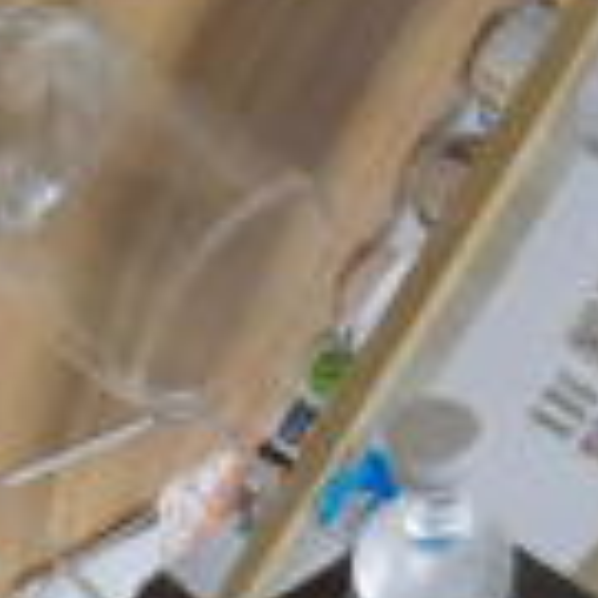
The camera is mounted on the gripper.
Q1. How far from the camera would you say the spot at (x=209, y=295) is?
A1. 156mm.

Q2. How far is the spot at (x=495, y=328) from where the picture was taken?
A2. 1940mm.

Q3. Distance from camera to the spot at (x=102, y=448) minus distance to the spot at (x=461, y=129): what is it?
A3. -191mm.

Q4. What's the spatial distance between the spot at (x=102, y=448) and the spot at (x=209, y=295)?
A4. 293mm.

